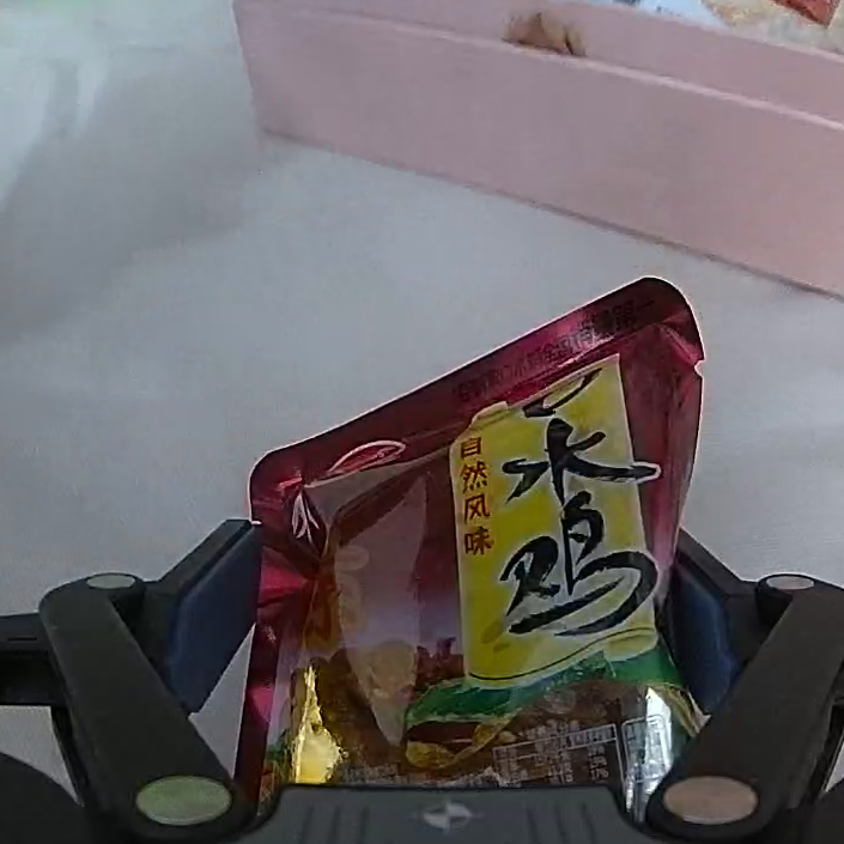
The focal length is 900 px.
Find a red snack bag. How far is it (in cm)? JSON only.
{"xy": [471, 547], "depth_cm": 11.4}
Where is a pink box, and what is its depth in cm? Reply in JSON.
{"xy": [744, 147], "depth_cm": 20.5}
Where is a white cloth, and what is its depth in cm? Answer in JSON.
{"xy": [12, 375], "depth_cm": 22.3}
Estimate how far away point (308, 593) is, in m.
0.115
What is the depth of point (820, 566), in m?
0.169
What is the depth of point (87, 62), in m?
0.350
